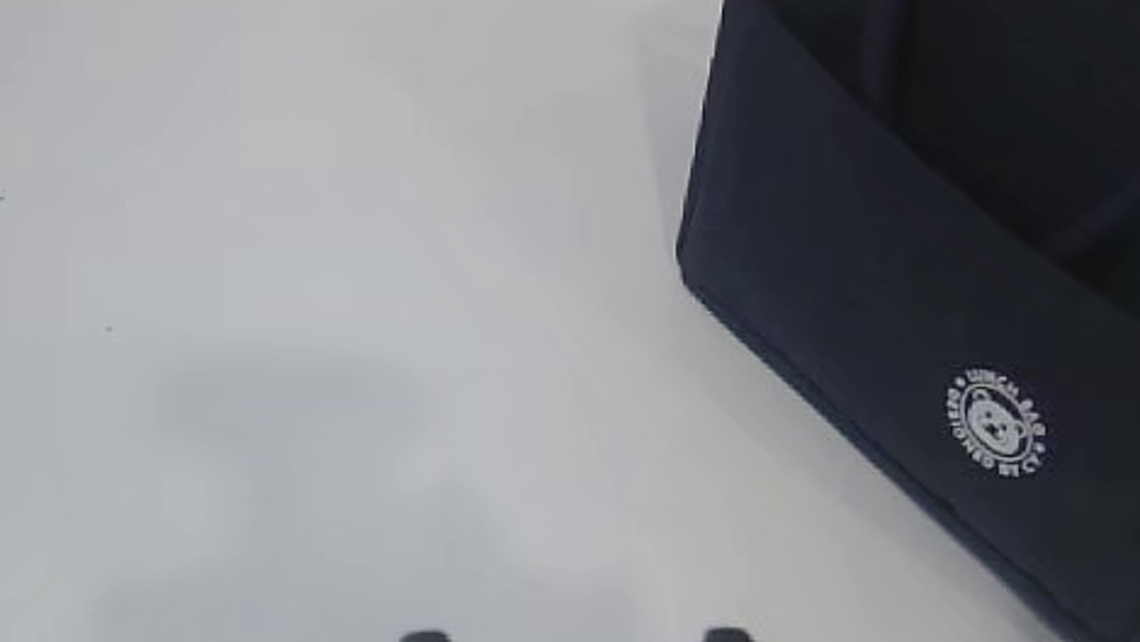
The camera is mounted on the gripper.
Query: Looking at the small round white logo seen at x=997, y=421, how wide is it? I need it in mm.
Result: about 24 mm
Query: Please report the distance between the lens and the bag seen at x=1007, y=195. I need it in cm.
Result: about 22.7 cm
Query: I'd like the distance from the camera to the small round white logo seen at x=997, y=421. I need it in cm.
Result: about 24.7 cm
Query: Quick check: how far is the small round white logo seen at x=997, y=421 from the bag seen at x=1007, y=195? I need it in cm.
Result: about 4.7 cm
